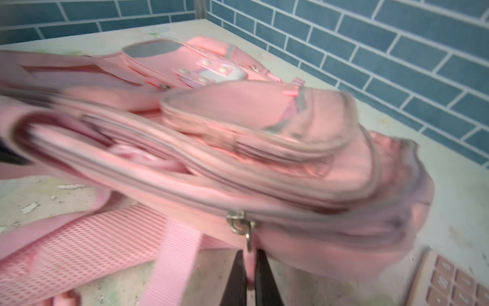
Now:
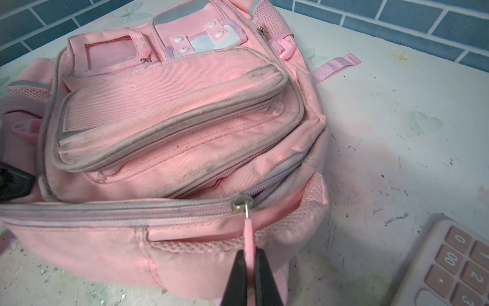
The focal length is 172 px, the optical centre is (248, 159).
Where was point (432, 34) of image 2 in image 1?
[403, 109]
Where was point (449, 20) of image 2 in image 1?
[414, 102]
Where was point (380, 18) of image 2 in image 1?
[366, 90]
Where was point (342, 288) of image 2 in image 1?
[359, 305]
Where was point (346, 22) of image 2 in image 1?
[340, 86]
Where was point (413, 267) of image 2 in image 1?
[415, 288]
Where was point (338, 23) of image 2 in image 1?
[333, 85]
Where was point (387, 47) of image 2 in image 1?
[372, 111]
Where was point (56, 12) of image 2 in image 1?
[84, 13]
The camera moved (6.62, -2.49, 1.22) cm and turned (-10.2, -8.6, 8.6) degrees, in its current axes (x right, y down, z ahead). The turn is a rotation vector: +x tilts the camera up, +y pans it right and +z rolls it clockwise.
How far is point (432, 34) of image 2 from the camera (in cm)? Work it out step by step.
Match in image 1: (403, 109)
Lens distortion: small, but non-square pixels can throw off triangulation
Depth ≈ 30.5 cm
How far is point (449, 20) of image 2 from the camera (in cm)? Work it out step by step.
Match in image 1: (414, 102)
Lens distortion: small, but non-square pixels can throw off triangulation
Depth ≈ 28.5 cm
